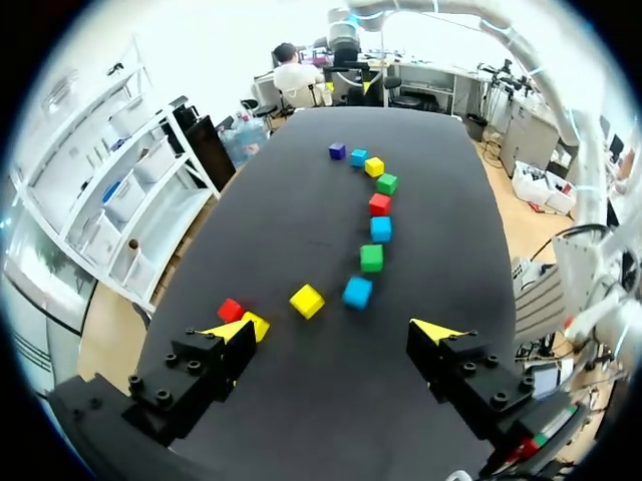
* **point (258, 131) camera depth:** 1.86 metres
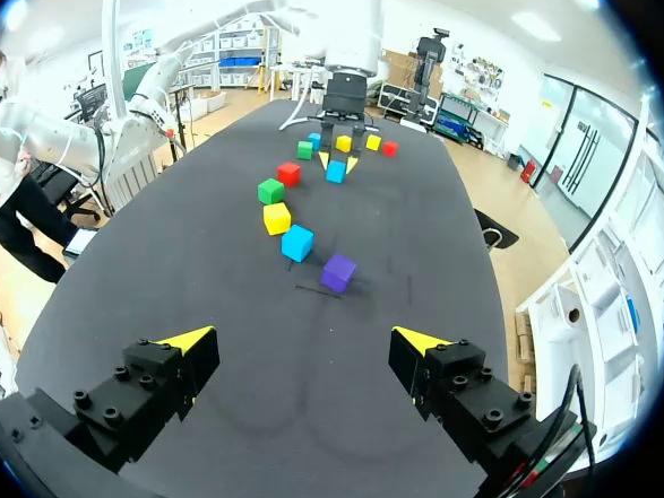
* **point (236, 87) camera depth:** 3.39 metres
